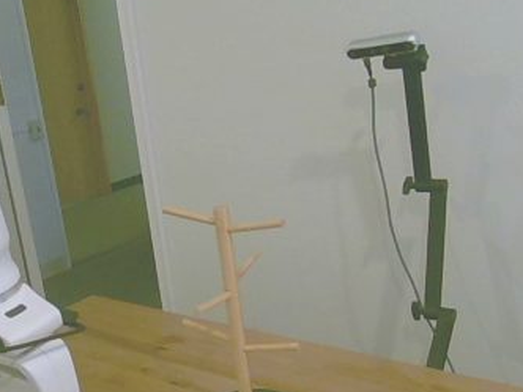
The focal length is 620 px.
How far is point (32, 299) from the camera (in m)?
0.610
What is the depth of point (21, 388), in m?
0.606
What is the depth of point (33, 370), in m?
0.567
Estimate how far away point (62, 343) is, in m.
0.595
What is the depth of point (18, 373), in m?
0.605
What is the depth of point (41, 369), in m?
0.572
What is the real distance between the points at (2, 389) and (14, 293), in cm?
10.8
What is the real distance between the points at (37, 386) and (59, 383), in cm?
2.1
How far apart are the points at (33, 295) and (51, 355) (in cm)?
6.8
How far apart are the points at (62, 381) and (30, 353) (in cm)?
4.1
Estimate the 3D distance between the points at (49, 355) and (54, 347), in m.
0.010
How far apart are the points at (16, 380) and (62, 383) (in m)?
0.053
